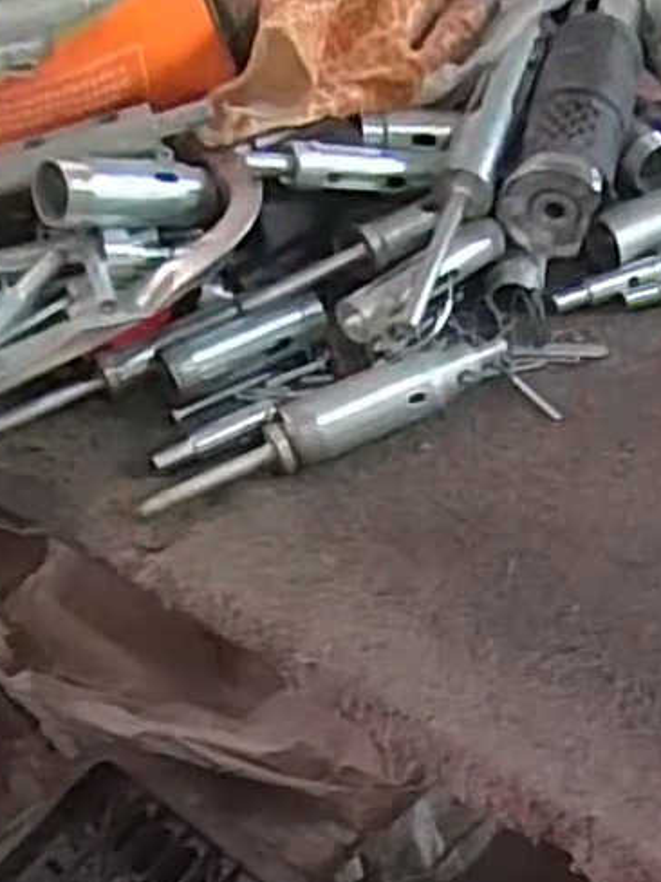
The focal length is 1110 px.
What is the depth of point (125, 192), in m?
0.411
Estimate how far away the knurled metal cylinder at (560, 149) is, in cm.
46.8
